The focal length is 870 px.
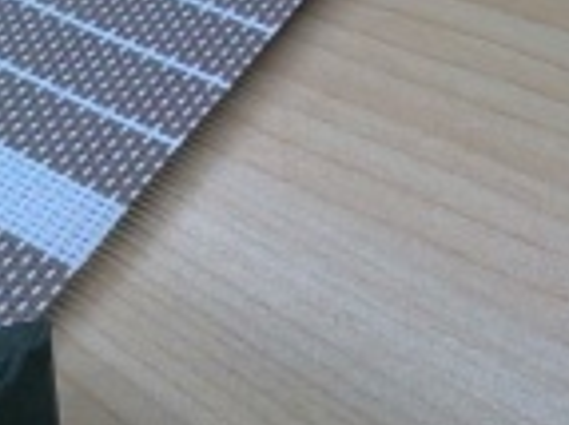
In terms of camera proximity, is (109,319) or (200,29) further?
(200,29)

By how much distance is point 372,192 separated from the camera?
0.129 meters

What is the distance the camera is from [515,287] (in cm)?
11.8

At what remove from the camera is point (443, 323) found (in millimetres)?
115

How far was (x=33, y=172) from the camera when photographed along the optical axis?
13.1 centimetres

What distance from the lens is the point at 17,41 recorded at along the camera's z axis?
0.482 feet

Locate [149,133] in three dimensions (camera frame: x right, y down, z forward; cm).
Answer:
(-2.0, -1.2, 13.5)

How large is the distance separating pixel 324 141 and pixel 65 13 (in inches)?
2.00

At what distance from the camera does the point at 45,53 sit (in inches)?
5.72

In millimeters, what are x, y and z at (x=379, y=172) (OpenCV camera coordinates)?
(14, -6, 131)

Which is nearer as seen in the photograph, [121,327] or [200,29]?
[121,327]

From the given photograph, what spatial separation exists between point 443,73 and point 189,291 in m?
0.056

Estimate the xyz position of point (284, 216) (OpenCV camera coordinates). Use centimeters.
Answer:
(0.0, 0.1, 12.6)

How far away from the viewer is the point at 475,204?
0.127 meters

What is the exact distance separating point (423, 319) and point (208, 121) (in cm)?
4.7

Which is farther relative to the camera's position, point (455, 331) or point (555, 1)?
point (555, 1)

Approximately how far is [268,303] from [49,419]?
0.041 meters

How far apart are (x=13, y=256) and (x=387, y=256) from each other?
0.172 ft

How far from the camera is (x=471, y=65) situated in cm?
14.3

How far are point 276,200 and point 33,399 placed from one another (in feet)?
0.186

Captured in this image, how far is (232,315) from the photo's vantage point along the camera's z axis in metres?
0.117
